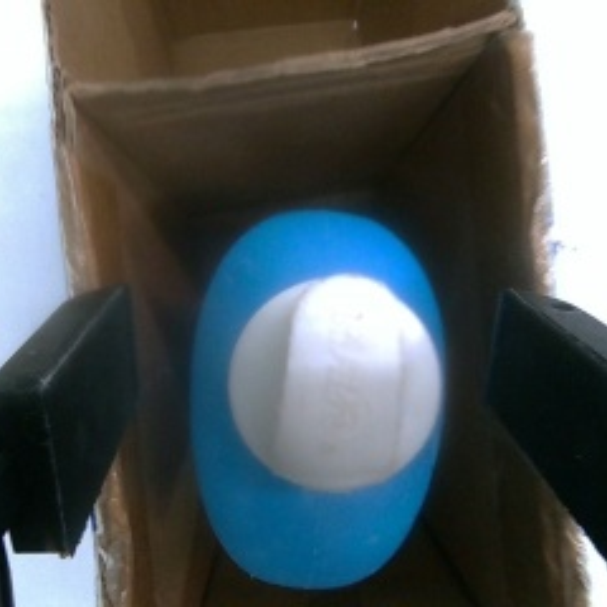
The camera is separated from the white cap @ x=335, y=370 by 8 centimetres.
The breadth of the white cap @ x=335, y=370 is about 3 centimetres.
